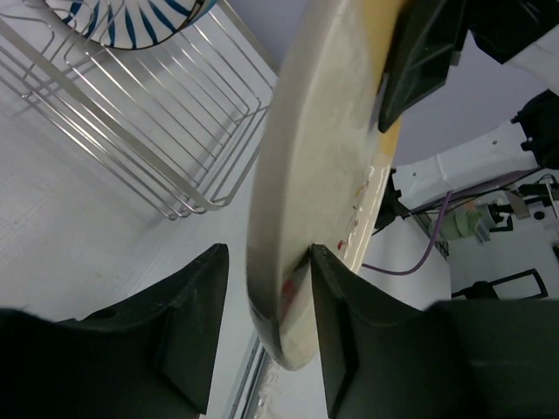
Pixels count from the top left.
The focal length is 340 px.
For the blue-striped plate at pixel [131, 17] versus the point at [526, 76], the deeper object is the point at [526, 76].
Measured in 3D, the distance from the point at [203, 113] to the blue-striped plate at pixel [131, 17] is 16.0 centimetres.
From the point at [534, 171] to the point at [526, 76] it is 30.9 centimetres.
Relative to the camera, the point at [178, 122] sits at a depth of 48.8 centimetres.
A straight line from the point at [71, 84] to the point at [507, 188] would be 93.4 centimetres long.
